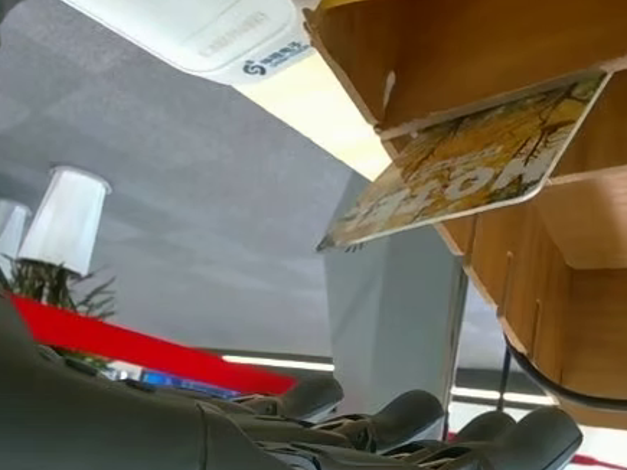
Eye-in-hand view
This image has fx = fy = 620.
> What is the distance between the point at 417,124 and the point at 368,35, measured point to point?
[1] 3.0 cm
[2] 0.9 cm
[3] 1.6 cm
[1]
> What is the distance between the point at 366,375 and the point at 443,126, measured point to point?
[1] 100.4 cm
[2] 158.3 cm
[1]
> What is the distance between the point at 427,124 and the point at 149,369, measured point to point?
[1] 176.8 cm
[2] 50.4 cm
[3] 26.9 cm
[4] 94.4 cm
[4]
> depth of the point at 417,124
[1] 9.2 cm
[2] 30.1 cm
[3] 16.6 cm
[3]
> Report the depth value at the point at 427,124.
[1] 24.4 cm
[2] 36.1 cm
[3] 11.1 cm
[4] 16.5 cm
[4]
> i need the depth for the point at 368,35
[1] 12.1 cm
[2] 17.5 cm
[3] 8.4 cm
[2]
> From where this photo was taken, how far away is the point at 443,126?
[1] 3.8 cm
[2] 16.2 cm
[3] 7.9 cm
[2]
